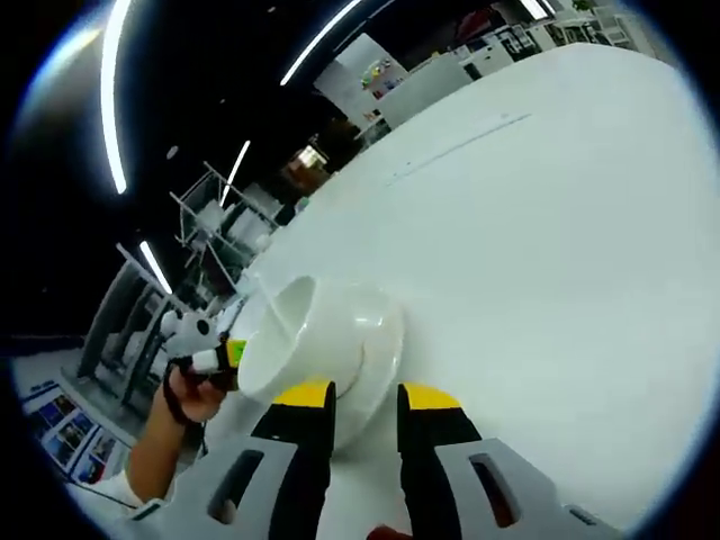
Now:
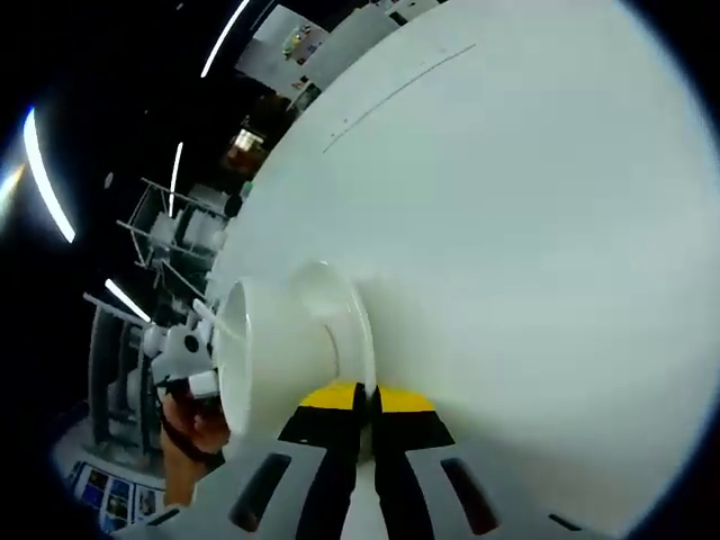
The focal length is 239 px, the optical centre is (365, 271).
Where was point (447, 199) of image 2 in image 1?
[478, 248]
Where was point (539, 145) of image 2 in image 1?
[562, 212]
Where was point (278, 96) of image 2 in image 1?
[349, 122]
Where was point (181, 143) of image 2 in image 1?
[248, 141]
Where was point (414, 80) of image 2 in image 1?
[475, 139]
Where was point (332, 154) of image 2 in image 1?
[391, 192]
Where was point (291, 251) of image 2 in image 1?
[335, 268]
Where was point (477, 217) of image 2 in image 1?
[499, 266]
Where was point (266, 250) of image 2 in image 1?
[309, 262]
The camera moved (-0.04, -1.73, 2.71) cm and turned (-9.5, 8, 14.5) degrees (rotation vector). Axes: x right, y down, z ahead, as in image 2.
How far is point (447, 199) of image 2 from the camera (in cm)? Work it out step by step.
Same point in image 1: (478, 248)
Lens distortion: too large to triangulate
Depth by eye ≈ 14.4 cm
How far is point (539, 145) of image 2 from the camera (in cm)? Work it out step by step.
Same point in image 1: (562, 212)
Lens distortion: too large to triangulate
Depth by eye ≈ 10.0 cm
